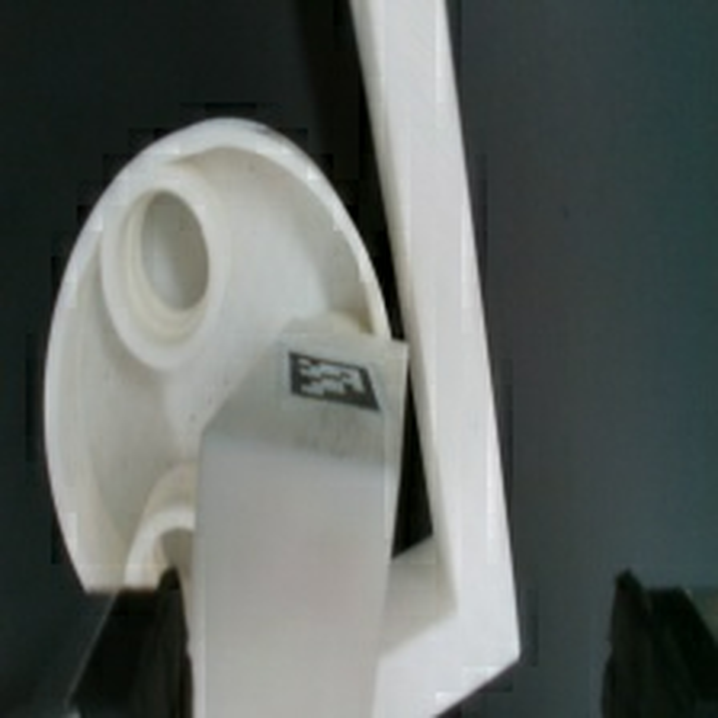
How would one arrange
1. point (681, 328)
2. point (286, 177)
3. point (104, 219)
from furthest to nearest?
point (681, 328), point (286, 177), point (104, 219)

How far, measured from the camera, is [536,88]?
0.179 meters

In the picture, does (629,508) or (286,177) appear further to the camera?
(629,508)

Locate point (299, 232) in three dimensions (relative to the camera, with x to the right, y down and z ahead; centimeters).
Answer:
(-2.1, -2.2, 16.3)

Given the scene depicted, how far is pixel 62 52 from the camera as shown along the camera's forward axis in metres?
0.152

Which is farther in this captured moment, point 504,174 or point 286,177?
point 504,174

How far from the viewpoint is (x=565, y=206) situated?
0.617 ft

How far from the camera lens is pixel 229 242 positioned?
156 millimetres

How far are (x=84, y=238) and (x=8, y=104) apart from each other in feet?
0.129

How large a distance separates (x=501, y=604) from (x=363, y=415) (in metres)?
0.097

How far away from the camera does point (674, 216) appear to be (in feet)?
0.645

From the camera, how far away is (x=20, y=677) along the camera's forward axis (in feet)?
0.597

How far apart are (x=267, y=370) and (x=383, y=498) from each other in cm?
3.5

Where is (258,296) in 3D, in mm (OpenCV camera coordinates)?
(-35, -10, 164)

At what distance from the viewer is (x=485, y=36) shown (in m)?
0.173

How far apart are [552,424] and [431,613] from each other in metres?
0.069

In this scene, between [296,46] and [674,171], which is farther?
[674,171]

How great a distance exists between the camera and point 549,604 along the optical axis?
0.708ft

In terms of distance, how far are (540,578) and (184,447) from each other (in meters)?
0.145

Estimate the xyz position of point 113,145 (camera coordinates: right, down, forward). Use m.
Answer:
(-0.078, -0.036, 0.158)

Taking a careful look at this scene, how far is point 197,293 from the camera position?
16.2 centimetres

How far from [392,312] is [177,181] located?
7.7 cm

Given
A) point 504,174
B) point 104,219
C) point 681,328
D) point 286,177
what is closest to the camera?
point 104,219
